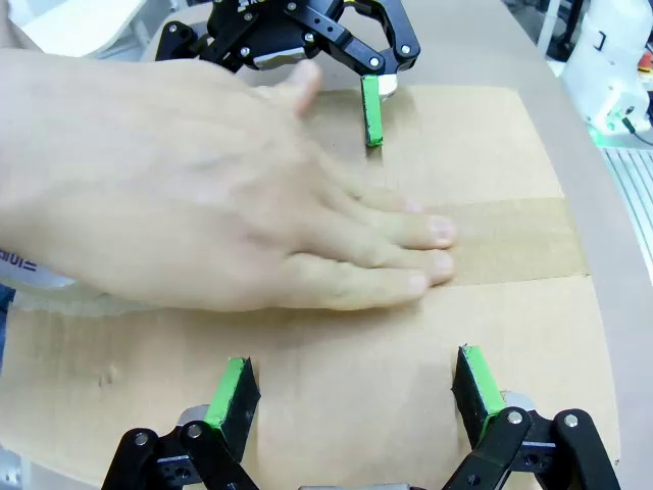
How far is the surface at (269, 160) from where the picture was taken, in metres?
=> Its depth is about 0.116 m.
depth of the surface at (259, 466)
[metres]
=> Somewhere near 0.135 m.
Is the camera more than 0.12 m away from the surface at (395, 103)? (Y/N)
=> Y
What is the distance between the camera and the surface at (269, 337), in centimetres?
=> Maybe 16.2 cm.
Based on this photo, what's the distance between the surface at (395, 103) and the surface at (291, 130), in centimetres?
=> Roughly 12.7 cm.
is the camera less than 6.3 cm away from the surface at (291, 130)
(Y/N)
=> N
